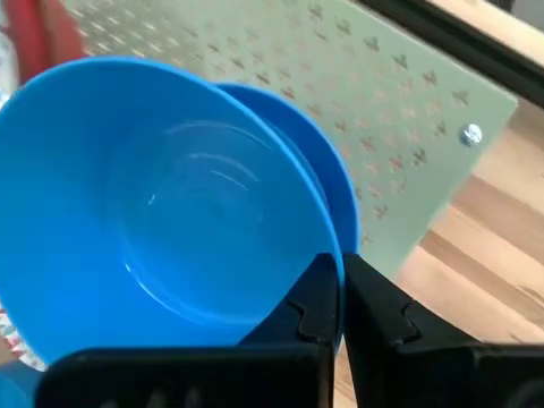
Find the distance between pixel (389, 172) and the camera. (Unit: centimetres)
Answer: 17.6cm.
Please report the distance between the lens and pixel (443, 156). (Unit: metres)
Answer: 0.167m.
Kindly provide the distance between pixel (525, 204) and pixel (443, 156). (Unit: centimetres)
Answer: 16.1cm.
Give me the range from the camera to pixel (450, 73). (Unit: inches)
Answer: 6.3in.
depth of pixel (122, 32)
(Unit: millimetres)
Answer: 215mm.
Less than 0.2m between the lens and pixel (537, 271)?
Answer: Nope.
